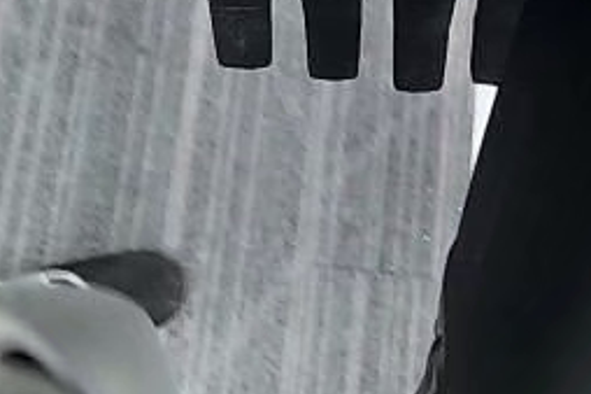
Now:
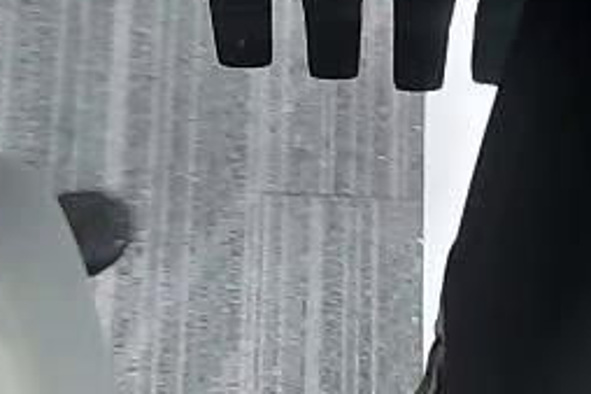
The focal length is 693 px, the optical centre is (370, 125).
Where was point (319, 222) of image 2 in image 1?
[362, 298]
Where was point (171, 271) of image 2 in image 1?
[218, 335]
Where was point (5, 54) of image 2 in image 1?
[83, 113]
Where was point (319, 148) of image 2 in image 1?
[367, 223]
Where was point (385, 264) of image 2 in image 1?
[423, 344]
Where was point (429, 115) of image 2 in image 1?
hidden
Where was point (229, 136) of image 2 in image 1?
[282, 205]
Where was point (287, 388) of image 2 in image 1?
out of view
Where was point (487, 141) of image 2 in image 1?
on the gripper
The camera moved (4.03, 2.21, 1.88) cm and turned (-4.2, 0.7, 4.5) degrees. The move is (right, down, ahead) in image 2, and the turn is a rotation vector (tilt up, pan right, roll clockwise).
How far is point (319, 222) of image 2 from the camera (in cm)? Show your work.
Same point in image 1: (362, 298)
Lens distortion: small
Corrected for the turn = (362, 298) rotated by (4.2, -0.7, -4.5) degrees = (365, 245)
Disparity in x = 365 - 319 = 46 px
Pixels from centre = 365 - 370 = -5 px
Depth = (focal length * move right - pixels from centre * move ahead) / disparity = (693 * 4.03 - (-5) * 1.88) / 46 = (2792.79 - (-9.4)) / 46 = 2802.19 / 46 = 60.9 cm
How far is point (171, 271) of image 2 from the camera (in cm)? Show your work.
Same point in image 1: (218, 335)
Lens distortion: small
Corrected for the turn = (218, 335) rotated by (4.2, -0.7, -4.5) degrees = (227, 292)
Disparity in x = 227 - 171 = 56 px
Pixels from centre = 227 - 370 = -143 px
Depth = (focal length * move right - pixels from centre * move ahead) / disparity = (693 * 4.03 - (-143) * 1.88) / 56 = (2792.79 - (-268.84)) / 56 = 3061.63 / 56 = 54.7 cm
